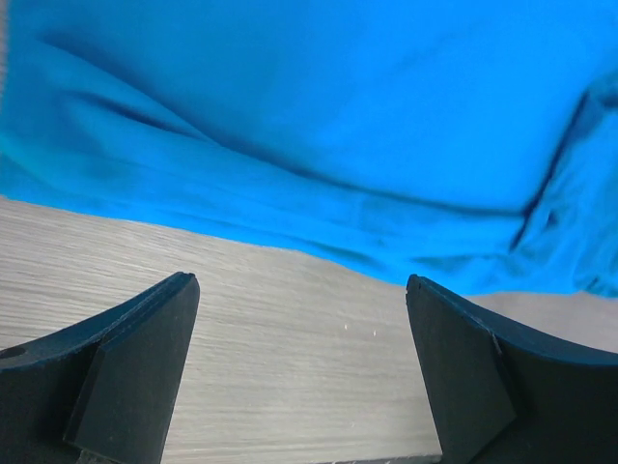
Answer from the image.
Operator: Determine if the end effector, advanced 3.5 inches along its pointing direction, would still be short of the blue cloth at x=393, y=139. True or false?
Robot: true
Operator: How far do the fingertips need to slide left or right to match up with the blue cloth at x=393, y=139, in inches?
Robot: right: 2.3 inches
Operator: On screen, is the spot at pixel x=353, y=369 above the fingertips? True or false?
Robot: false
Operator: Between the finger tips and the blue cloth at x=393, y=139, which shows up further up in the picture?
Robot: the blue cloth at x=393, y=139
